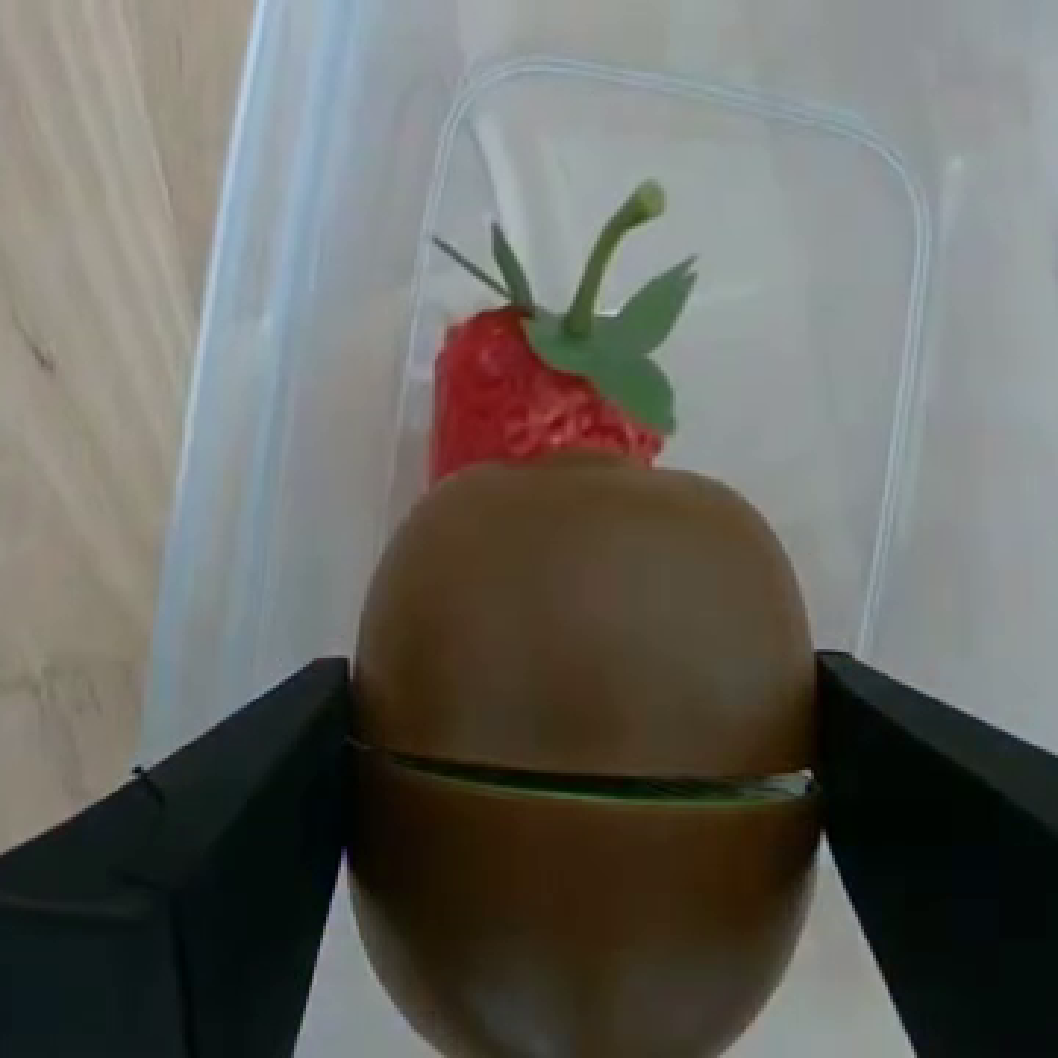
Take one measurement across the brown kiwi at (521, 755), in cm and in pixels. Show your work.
Actual size ≈ 4.5 cm
Edges: (357, 755), (812, 755)
Size in the image = 812 − 357 = 455 px
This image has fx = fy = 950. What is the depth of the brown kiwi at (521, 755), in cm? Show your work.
Depth = focal length × actual size / size in the image = 950 × 4.5 / 455 = 9.4 cm
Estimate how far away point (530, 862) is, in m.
0.085
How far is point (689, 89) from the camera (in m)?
0.151
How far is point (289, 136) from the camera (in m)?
0.144
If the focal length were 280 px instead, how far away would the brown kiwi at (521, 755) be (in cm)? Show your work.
Depth = focal length × actual size / size in the image = 280 × 4.5 / 455 = 2.8 cm
